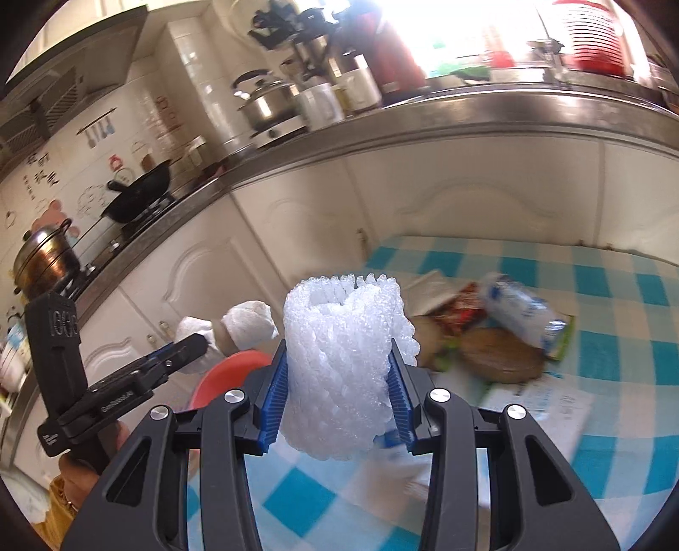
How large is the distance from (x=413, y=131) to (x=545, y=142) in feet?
0.58

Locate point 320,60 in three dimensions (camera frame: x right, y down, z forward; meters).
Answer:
(-0.062, -0.647, 0.561)

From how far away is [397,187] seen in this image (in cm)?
39.2

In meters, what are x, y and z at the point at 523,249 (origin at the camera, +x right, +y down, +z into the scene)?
(0.255, -0.044, 0.301)

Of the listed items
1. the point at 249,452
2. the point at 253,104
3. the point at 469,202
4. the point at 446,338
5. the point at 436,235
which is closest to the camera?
the point at 249,452

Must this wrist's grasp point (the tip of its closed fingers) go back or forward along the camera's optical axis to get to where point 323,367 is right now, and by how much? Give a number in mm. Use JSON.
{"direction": "back", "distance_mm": 24}

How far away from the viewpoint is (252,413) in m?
0.07

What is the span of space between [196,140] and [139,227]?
1.402ft

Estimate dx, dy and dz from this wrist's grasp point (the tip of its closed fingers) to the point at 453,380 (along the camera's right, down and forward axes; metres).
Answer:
(0.102, 0.056, 0.084)

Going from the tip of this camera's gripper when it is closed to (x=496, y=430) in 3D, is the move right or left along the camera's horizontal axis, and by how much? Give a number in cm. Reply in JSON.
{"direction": "right", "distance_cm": 4.5}

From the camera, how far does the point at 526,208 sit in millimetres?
285

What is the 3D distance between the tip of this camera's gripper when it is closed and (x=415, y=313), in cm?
17.2

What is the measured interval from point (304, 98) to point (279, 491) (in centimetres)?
64.0

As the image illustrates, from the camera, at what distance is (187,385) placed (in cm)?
63.1

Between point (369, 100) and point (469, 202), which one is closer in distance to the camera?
point (469, 202)

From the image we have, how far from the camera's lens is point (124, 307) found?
0.48m

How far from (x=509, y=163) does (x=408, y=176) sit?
156 mm

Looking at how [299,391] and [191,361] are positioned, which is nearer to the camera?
[299,391]

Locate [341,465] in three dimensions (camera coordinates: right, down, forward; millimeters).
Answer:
(0, 160, 186)

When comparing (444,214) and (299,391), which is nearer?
(299,391)

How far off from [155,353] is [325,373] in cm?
15.1

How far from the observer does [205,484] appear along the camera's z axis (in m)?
0.04

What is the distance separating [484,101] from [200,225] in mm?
687

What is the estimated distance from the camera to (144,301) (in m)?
0.53

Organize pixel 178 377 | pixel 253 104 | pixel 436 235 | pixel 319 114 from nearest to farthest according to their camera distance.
pixel 436 235 → pixel 319 114 → pixel 178 377 → pixel 253 104

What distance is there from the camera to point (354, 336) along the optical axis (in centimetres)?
11.0

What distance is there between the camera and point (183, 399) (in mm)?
618
